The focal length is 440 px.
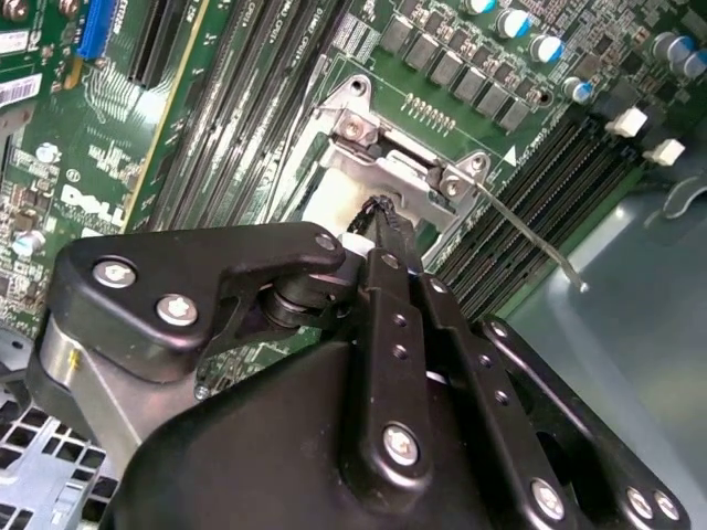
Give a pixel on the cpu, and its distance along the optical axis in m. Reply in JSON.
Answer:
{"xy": [328, 209], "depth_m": 0.177}

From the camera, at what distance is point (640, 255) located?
0.173 m

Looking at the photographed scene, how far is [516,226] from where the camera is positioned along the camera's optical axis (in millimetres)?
186

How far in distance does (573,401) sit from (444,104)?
11.1 cm

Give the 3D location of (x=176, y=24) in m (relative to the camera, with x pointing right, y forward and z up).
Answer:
(-0.060, 0.147, 0.080)

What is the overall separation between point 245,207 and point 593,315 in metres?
0.150

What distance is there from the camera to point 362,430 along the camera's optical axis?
62 millimetres

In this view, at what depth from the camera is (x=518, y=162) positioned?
0.575ft

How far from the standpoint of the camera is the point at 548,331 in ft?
0.632

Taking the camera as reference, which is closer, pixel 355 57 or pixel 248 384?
pixel 248 384

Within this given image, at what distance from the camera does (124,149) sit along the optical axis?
0.172 metres

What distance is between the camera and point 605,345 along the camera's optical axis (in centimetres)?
16.7

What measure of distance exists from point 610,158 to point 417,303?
0.111 metres

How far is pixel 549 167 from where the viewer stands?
0.176 m

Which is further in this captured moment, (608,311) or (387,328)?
(608,311)

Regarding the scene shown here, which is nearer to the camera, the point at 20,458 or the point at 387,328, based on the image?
the point at 387,328

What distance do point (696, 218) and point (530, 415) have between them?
110 millimetres

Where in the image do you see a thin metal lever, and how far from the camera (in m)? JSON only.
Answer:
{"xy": [533, 233], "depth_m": 0.186}

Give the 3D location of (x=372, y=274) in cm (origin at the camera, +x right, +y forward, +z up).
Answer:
(0.5, 10.9, -0.3)
